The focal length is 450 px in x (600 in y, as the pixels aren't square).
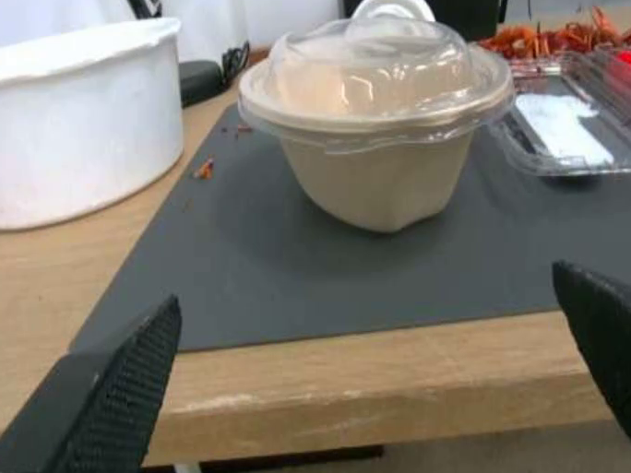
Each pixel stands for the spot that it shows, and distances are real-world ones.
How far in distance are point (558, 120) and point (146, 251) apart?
12.03 inches

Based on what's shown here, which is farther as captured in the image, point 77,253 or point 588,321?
point 77,253

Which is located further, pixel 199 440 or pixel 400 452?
pixel 400 452

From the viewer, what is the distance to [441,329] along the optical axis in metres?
0.205

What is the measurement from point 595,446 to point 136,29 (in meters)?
1.134

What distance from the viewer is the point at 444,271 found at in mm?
237

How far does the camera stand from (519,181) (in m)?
0.300

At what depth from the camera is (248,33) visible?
2.448 feet

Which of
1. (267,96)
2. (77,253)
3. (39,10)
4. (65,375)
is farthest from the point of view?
(39,10)

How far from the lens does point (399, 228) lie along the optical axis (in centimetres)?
26.9

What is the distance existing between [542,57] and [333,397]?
1.206 ft

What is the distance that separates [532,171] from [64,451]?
0.260m

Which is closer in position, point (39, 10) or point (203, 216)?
point (203, 216)

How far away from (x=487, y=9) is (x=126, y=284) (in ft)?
1.971

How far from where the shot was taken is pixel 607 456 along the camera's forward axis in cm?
99.7

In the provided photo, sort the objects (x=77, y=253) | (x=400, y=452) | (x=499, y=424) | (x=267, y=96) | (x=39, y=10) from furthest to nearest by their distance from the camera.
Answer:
1. (x=400, y=452)
2. (x=39, y=10)
3. (x=77, y=253)
4. (x=267, y=96)
5. (x=499, y=424)

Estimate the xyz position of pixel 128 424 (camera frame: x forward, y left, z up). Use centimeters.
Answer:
(8.9, 3.7, -2.8)

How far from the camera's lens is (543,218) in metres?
0.261

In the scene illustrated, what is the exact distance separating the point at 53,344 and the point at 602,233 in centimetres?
30.3

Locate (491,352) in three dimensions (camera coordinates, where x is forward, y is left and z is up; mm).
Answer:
(189, -75, -37)

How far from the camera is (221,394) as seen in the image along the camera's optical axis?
198 millimetres

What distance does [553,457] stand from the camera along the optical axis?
3.332 ft

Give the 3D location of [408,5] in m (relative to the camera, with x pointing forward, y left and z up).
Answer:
(0.397, -0.082, 0.152)
